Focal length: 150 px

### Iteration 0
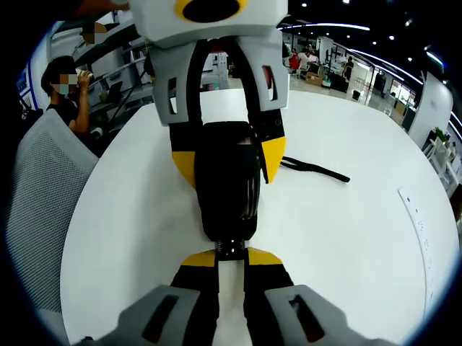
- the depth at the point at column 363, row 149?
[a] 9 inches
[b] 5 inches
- a

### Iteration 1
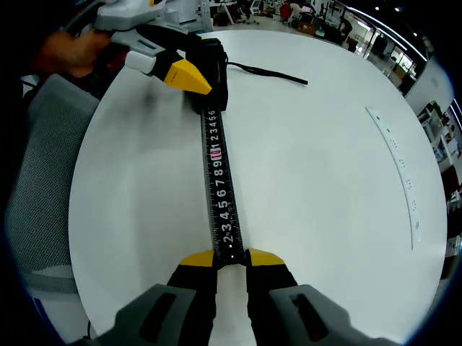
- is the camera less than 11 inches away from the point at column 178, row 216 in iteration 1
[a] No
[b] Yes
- b
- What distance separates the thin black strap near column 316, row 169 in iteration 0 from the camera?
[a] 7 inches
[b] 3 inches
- a
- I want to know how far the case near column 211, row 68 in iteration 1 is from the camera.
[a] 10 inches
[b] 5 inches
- b
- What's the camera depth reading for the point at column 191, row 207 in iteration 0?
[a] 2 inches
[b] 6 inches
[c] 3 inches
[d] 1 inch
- b
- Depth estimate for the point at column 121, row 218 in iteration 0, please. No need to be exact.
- 6 inches.
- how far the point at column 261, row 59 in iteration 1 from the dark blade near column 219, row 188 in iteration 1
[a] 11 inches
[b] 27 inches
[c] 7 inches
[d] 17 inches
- a
